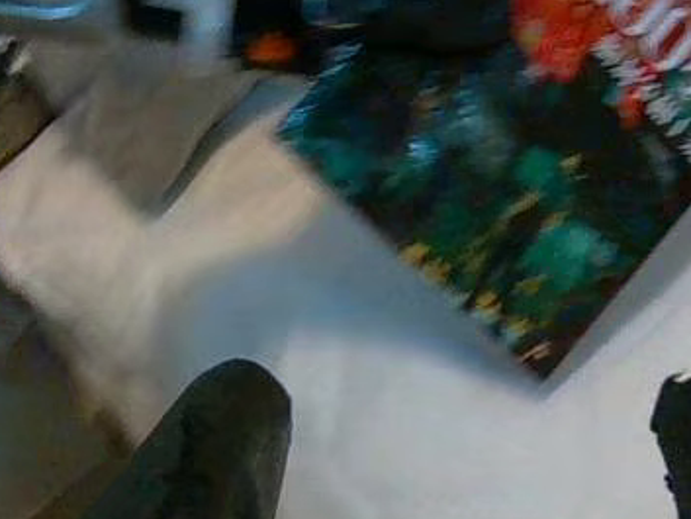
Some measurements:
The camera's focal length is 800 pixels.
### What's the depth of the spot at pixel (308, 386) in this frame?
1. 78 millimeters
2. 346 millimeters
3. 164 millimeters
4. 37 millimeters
2

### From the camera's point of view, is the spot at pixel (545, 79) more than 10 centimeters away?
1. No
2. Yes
2

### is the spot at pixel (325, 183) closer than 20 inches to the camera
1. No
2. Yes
2

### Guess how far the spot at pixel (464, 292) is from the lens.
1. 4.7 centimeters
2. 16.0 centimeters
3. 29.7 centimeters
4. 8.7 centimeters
3

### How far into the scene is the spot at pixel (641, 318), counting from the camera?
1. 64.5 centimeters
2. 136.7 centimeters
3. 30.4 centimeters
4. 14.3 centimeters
3

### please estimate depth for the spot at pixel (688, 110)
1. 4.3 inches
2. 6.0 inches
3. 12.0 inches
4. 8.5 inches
3

